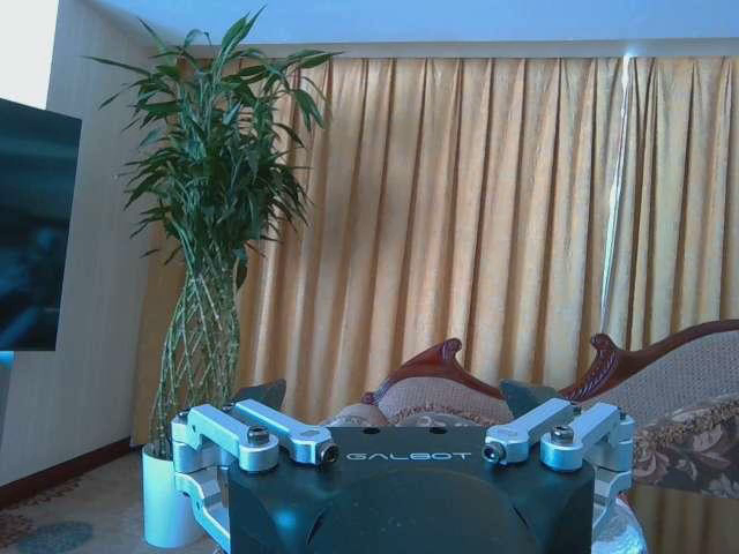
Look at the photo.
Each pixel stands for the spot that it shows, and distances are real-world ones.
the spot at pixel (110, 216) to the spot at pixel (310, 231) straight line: 1.04 m
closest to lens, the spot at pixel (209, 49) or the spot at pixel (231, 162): The spot at pixel (231, 162)
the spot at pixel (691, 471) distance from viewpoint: 1.36 m
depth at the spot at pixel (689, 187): 2.21 m
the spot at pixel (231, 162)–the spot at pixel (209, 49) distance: 1.06 m
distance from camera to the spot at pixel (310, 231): 2.52 m
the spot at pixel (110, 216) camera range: 2.35 m
